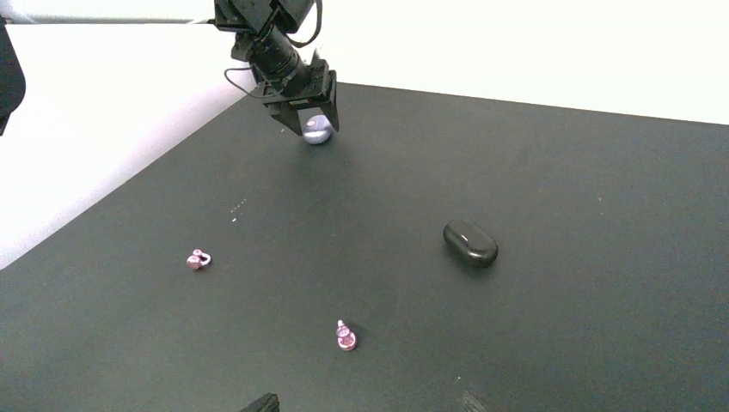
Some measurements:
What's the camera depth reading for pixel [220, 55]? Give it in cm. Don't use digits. Eighty-two centimetres.
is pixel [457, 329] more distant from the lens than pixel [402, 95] No.
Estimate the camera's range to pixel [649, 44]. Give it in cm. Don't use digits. Forty-nine centimetres.
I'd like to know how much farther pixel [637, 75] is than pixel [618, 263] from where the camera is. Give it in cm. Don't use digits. Fifteen centimetres.
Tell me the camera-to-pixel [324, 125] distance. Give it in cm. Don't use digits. Sixty-two centimetres.
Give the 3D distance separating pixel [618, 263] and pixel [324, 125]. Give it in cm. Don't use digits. Forty-five centimetres.
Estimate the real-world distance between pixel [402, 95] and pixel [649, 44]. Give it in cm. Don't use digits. Thirty-seven centimetres.
